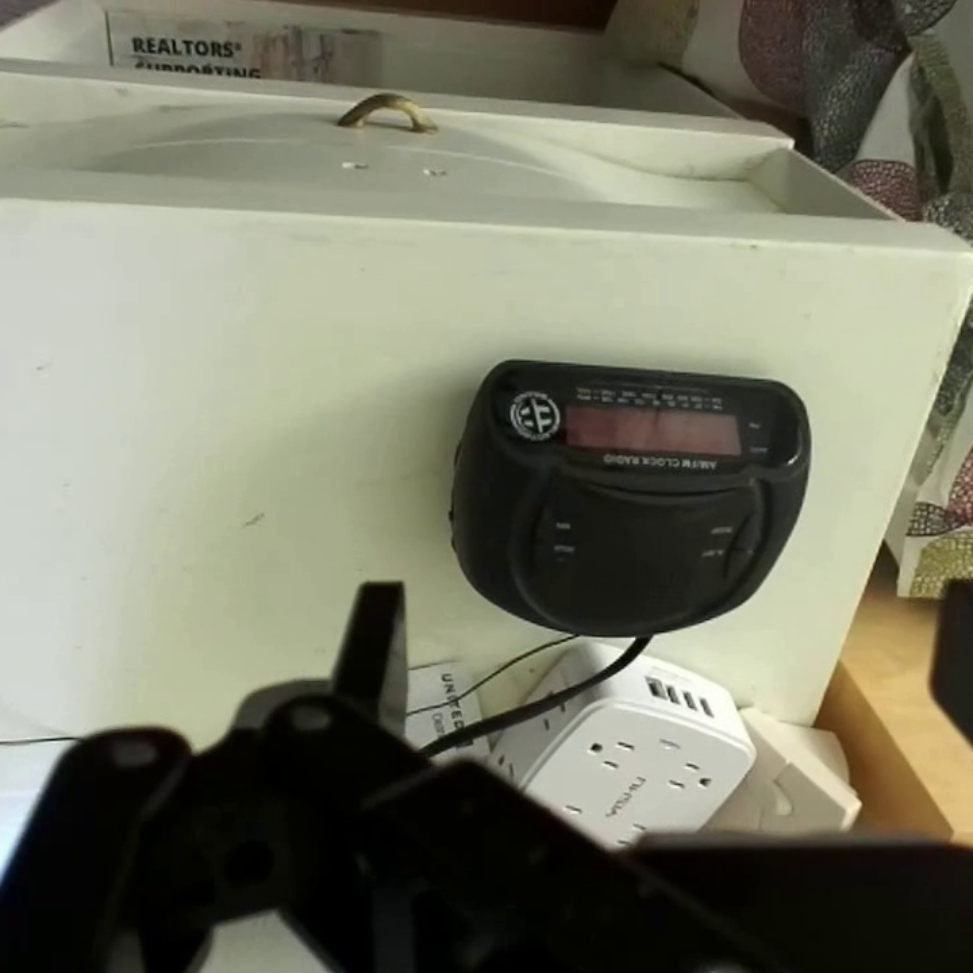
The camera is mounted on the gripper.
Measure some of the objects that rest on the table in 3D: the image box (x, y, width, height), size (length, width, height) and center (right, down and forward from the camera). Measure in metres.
- black clock radio: [450, 361, 361, 276]; [0.130, 0.096, 0.050]; [0.051, 0.003, 0.386] m

